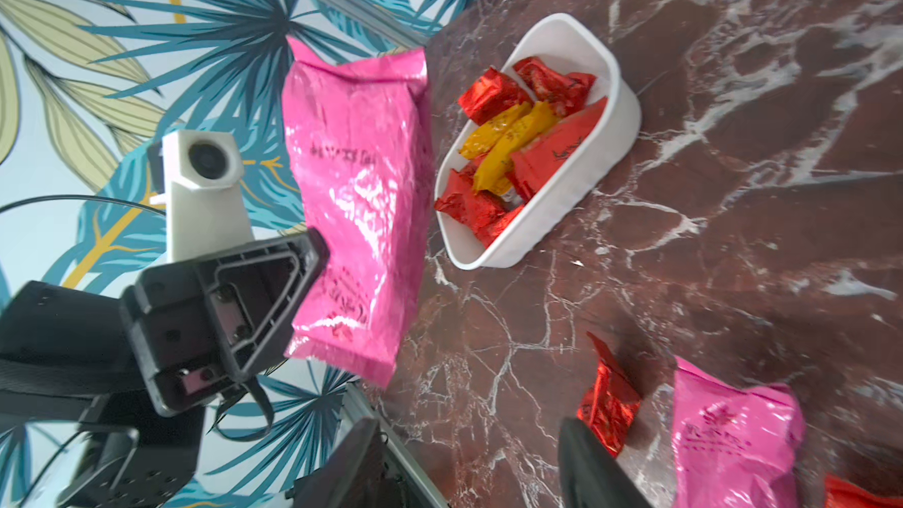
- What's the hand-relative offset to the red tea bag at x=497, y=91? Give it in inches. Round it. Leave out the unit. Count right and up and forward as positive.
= [+1, +2, +13]
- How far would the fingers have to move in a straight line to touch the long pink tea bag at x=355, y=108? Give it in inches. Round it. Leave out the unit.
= 4
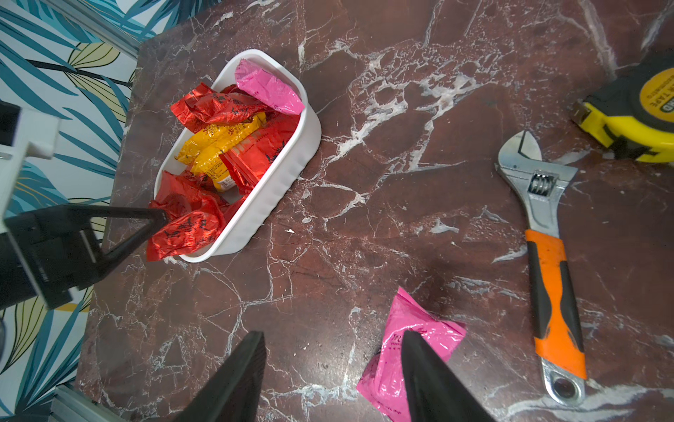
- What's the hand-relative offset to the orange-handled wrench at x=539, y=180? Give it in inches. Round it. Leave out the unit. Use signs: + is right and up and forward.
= [+7, +1, +5]
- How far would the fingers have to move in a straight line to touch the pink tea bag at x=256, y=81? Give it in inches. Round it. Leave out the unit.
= 9
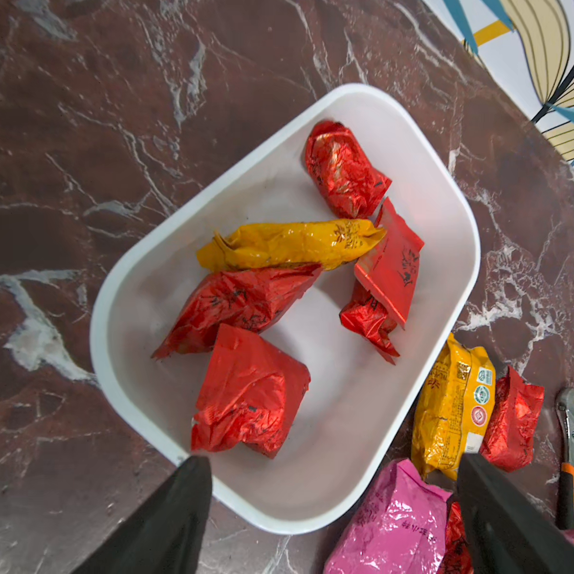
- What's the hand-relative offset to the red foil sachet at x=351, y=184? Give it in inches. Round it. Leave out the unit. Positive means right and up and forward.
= [+1, +2, +8]
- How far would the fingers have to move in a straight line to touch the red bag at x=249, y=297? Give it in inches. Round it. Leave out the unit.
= 4
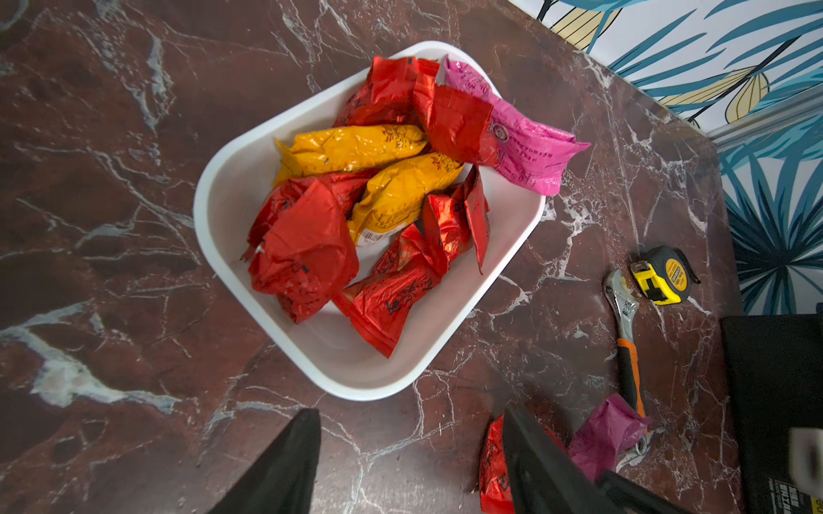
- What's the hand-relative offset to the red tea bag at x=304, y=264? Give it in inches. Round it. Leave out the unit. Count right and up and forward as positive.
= [-2, +0, +3]
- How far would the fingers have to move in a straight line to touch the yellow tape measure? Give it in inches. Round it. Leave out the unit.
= 17
